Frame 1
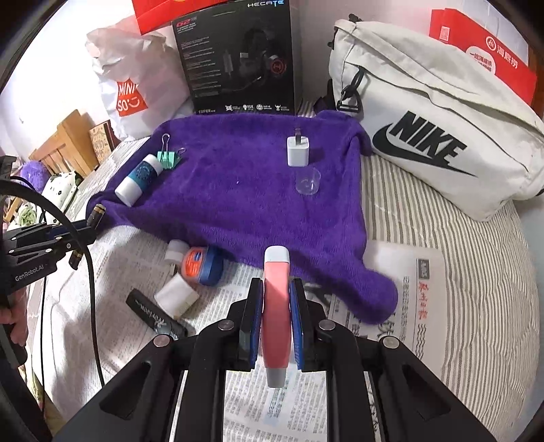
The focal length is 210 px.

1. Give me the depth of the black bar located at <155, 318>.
about 0.154 m
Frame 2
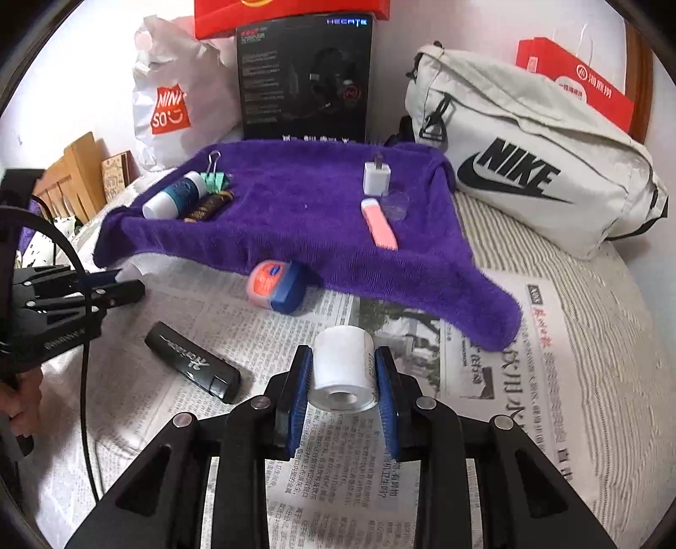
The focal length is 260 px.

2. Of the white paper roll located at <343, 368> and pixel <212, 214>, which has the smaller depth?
the white paper roll located at <343, 368>
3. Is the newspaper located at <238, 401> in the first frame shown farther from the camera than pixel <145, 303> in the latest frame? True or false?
false
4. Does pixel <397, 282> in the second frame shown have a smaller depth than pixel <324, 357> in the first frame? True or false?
false
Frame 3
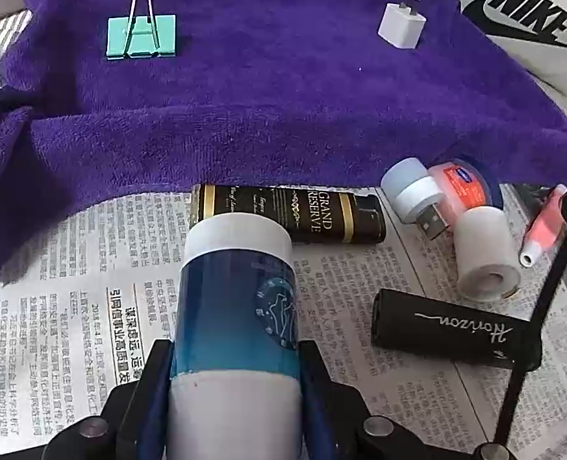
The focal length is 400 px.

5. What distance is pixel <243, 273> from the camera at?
about 0.105 m
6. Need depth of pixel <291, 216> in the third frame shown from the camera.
about 0.154 m
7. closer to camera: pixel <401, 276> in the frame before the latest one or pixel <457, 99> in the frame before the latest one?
pixel <401, 276> in the frame before the latest one
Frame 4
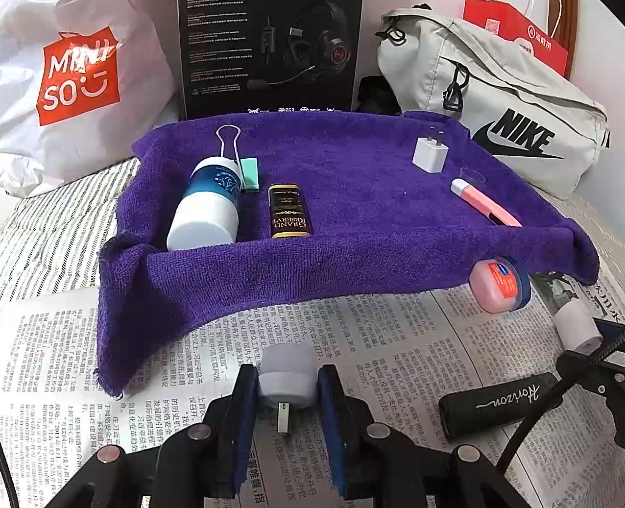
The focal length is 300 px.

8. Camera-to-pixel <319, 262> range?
about 0.135 m
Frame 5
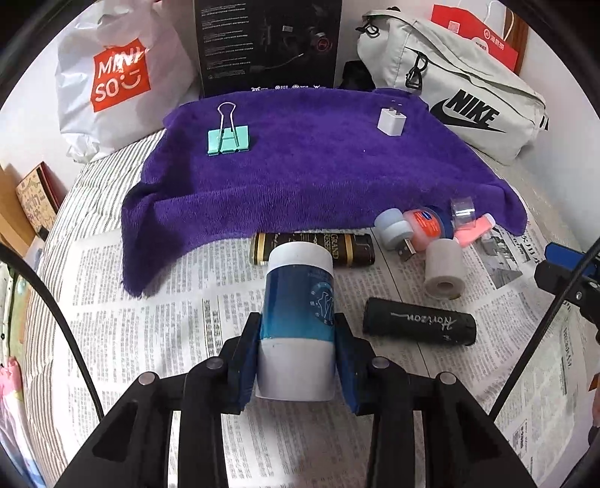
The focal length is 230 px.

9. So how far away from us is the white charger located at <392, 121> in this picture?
about 0.223 m
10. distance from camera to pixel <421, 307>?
about 0.121 m
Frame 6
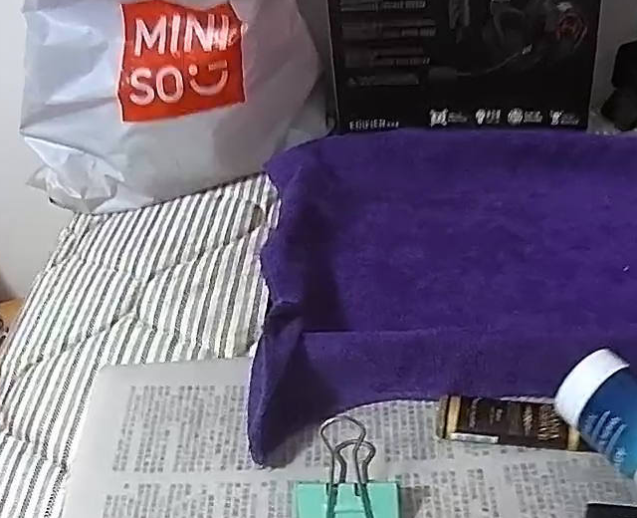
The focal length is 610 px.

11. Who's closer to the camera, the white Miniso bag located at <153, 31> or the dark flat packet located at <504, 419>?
the dark flat packet
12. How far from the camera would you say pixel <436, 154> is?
about 0.422 m
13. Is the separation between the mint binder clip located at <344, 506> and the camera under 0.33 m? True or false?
true
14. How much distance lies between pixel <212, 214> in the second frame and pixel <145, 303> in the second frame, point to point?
about 0.114 m
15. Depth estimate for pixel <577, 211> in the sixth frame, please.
about 0.384 m
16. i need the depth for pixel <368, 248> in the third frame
about 0.165 m
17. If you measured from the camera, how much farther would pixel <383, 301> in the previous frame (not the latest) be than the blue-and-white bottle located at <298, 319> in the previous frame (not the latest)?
about 0.030 m
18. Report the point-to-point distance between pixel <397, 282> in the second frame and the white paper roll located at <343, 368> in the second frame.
about 0.078 m
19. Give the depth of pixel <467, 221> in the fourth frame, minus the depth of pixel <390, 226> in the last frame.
-0.170 m
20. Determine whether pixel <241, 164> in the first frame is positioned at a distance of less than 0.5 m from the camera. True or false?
true
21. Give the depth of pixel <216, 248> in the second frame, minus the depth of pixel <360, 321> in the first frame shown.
0.026 m
